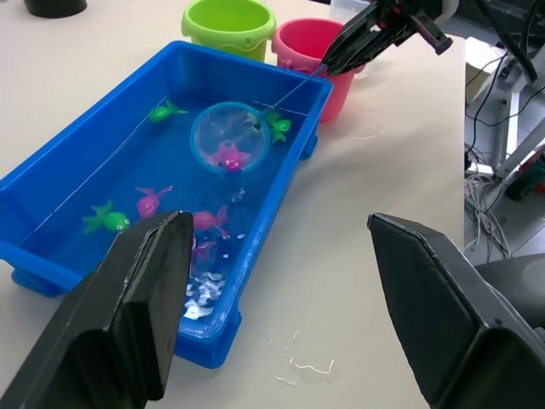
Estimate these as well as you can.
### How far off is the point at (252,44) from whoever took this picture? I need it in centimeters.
approx. 40.0 cm

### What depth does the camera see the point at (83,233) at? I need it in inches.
approx. 11.1 in

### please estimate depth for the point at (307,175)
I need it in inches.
approx. 14.9 in

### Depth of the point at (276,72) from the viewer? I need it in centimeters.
approx. 36.8 cm

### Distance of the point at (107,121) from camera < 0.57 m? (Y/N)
Y

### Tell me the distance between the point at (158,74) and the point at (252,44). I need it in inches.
approx. 4.6 in

